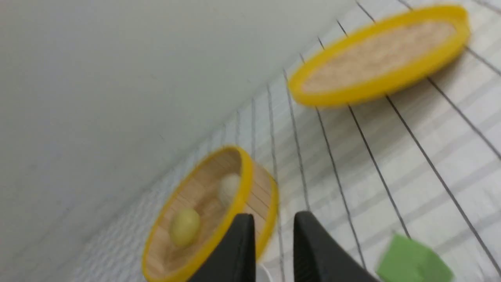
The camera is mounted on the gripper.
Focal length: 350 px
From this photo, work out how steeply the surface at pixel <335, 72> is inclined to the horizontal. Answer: about 22°
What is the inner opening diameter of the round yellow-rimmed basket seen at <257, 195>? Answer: about 20.8 cm
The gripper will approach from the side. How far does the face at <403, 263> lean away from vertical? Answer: about 85°
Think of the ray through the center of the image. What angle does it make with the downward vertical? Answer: about 67°
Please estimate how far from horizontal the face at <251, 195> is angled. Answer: about 86°
